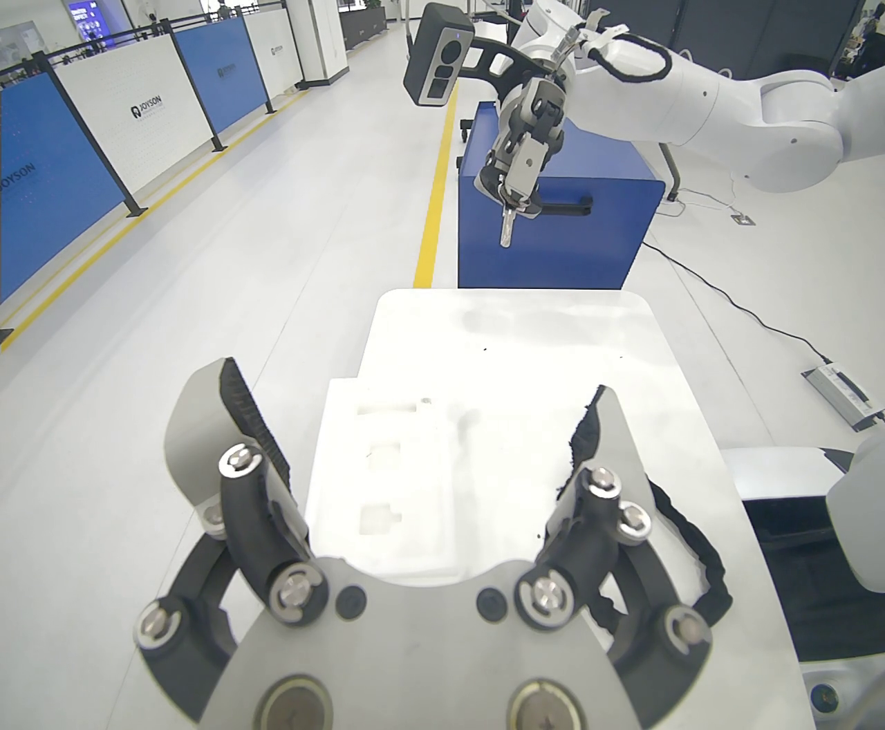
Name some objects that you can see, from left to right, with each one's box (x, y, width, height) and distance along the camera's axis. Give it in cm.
1. white partition panel: [57, 36, 155, 155]; 251.4 cm
2. blue partition panel: [176, 17, 90, 115]; 328.3 cm
3. white partition panel: [245, 9, 59, 89]; 405.1 cm
4. blue cabinet: [458, 102, 207, 187]; 72.9 cm

